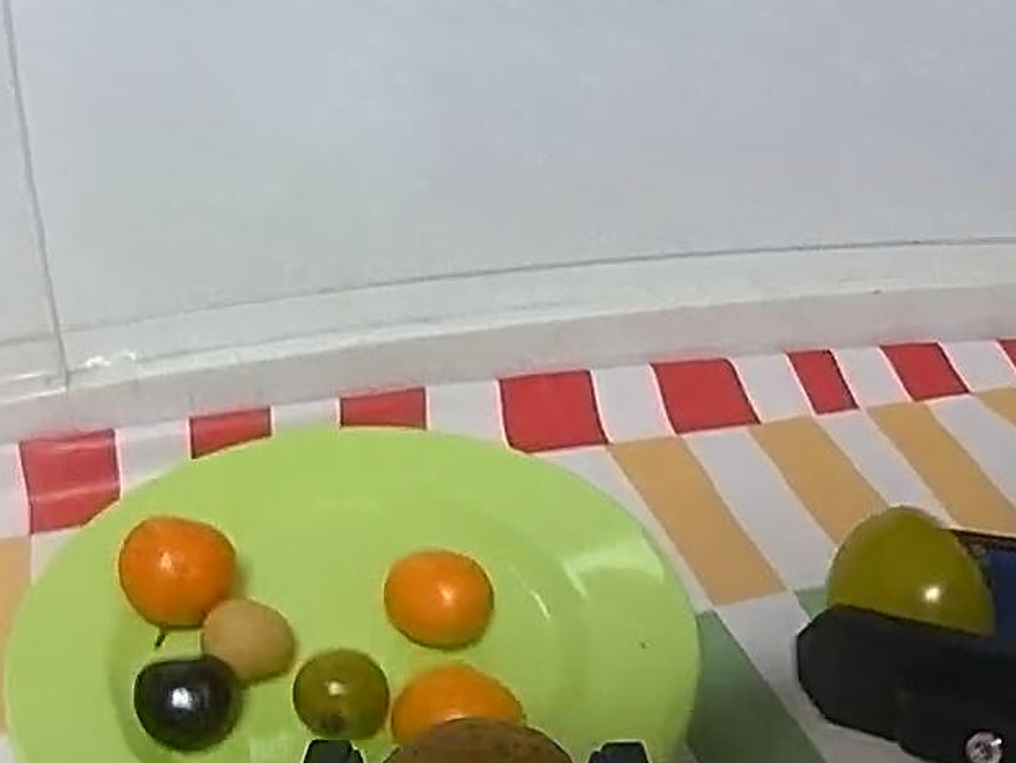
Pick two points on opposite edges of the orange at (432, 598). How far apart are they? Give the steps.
Actual size ≈ 3.4 cm
Edges: (384, 598), (492, 598)
Apparent size = 492 − 384 = 108 px
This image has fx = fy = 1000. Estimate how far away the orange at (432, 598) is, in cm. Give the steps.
Distance from the camera = focal length × actual size / apparent size = 1000 × 3.4 / 108 = 31.5 cm
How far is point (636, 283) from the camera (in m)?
0.449
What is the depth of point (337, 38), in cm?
34.7
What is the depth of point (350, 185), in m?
0.385
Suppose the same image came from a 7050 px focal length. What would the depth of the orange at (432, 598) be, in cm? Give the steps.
Distance from the camera = focal length × actual size / apparent size = 7050 × 3.4 / 108 = 221.9 cm
